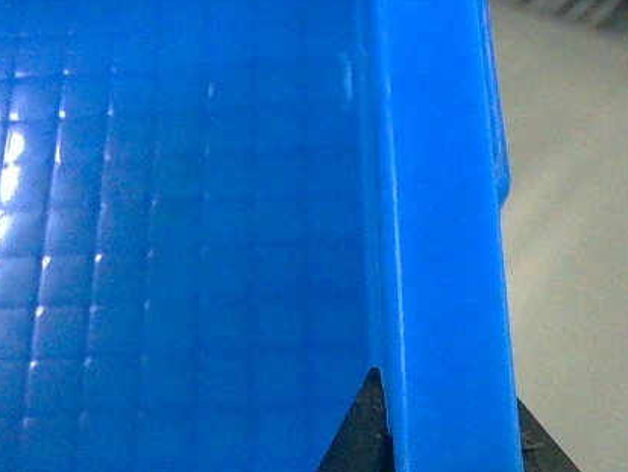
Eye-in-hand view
From where this photo was taken, how far away is point (14, 304), in m?
Answer:
Approx. 0.249 meters.
What's the distance from my viewpoint to point (235, 173), in m?
Answer:
Approx. 0.252 meters.
Tell me the distance from the viewpoint to point (40, 184). [m]
Answer:
Approx. 0.262 meters.
Point (91, 79) closer than 0.5 meters to the lens? Reply YES or NO.
Answer:
YES.
